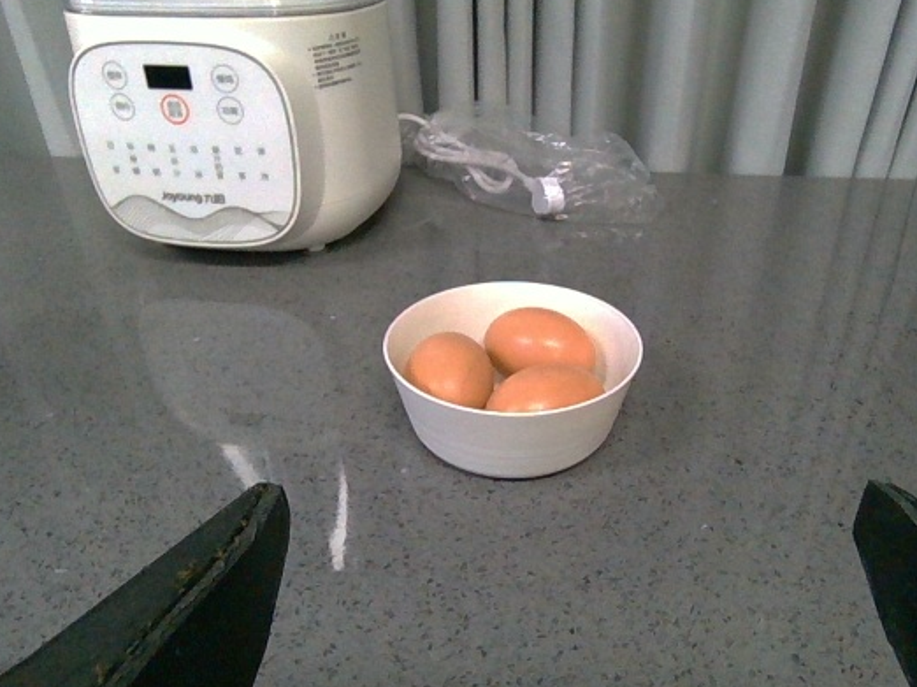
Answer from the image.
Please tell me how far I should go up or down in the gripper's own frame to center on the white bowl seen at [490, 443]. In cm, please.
11.1 centimetres down

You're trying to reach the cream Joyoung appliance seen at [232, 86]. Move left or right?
left

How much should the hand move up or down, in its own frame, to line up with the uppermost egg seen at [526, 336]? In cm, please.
10.1 centimetres down

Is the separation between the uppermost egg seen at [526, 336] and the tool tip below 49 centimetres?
yes

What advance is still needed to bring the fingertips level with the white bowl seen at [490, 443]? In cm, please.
about 15.6 centimetres

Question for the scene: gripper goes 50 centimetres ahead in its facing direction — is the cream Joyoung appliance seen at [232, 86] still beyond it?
no

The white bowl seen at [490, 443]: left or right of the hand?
left

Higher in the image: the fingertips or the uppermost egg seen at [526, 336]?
the uppermost egg seen at [526, 336]

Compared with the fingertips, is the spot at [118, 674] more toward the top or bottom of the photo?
bottom

